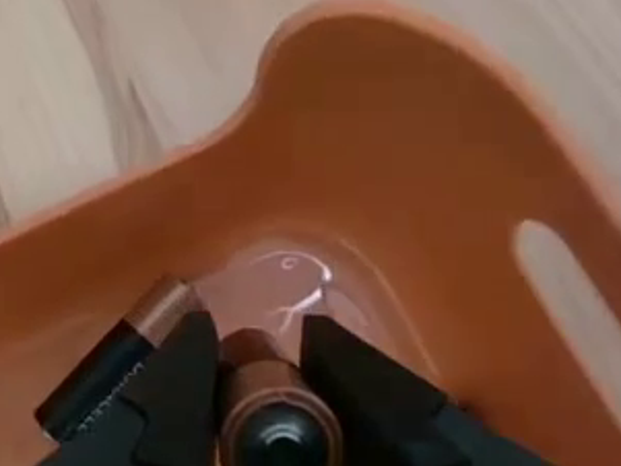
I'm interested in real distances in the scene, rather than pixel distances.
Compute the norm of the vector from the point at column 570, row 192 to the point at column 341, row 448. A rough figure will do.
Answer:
approx. 6 centimetres
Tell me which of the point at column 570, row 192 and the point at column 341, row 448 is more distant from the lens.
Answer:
the point at column 570, row 192
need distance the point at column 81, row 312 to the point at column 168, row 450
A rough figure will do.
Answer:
approx. 12 centimetres
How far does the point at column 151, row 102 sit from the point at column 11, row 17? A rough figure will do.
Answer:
approx. 5 centimetres
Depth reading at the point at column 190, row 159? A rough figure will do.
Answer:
approx. 14 centimetres
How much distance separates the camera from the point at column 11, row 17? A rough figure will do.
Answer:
approx. 19 centimetres
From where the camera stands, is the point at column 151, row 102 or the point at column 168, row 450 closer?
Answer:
the point at column 168, row 450
